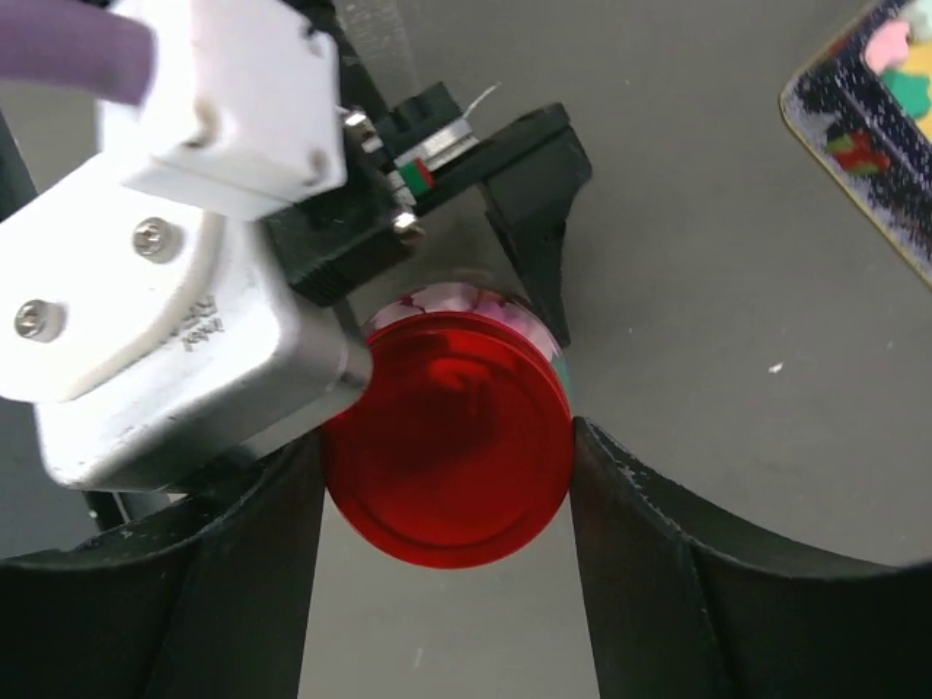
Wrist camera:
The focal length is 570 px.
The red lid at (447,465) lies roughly 1.3 cm from the fingertips.
